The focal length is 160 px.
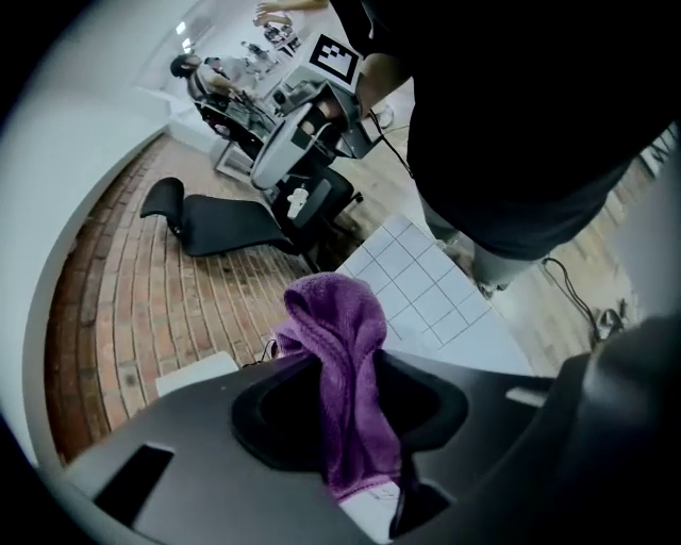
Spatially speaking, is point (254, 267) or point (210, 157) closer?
point (254, 267)

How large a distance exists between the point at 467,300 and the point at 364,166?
4.494 feet

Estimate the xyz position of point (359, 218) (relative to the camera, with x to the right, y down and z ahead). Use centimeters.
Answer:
(12.5, -42.7, 124.2)

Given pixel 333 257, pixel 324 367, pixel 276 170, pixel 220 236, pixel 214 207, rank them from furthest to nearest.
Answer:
pixel 333 257
pixel 214 207
pixel 220 236
pixel 276 170
pixel 324 367

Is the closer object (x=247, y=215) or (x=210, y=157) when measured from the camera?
(x=247, y=215)

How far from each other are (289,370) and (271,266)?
972 millimetres

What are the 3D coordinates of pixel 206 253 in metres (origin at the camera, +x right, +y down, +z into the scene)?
(-0.507, -0.068, 0.491)

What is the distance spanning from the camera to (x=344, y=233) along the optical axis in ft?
3.818

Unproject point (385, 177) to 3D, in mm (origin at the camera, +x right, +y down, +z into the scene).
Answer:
(336, -758, 1151)

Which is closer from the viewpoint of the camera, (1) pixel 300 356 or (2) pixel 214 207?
(1) pixel 300 356

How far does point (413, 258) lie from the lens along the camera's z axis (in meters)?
0.341

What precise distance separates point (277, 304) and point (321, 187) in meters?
0.586

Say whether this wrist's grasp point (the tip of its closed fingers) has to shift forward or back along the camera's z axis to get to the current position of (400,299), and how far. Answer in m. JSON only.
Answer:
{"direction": "forward", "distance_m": 0.240}

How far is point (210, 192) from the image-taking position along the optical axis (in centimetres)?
95.1

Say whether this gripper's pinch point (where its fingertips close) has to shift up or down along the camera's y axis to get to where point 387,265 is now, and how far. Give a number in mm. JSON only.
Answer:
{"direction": "up", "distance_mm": 69}

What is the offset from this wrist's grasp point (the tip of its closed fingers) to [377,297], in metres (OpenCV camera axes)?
(0.072, 0.007, 0.264)

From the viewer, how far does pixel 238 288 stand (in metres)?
0.642

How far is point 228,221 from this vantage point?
664 millimetres

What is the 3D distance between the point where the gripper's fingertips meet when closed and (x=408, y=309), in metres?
0.269

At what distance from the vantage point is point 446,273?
1.010 feet

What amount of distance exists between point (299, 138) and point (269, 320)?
684 mm

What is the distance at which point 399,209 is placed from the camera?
1.093m

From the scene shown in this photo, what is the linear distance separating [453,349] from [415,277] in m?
0.181

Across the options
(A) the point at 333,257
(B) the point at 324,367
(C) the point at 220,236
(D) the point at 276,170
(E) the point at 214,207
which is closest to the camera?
(B) the point at 324,367

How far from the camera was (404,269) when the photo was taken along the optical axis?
1.143 feet

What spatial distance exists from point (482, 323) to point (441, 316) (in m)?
0.091

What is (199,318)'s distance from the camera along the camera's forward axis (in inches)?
16.66
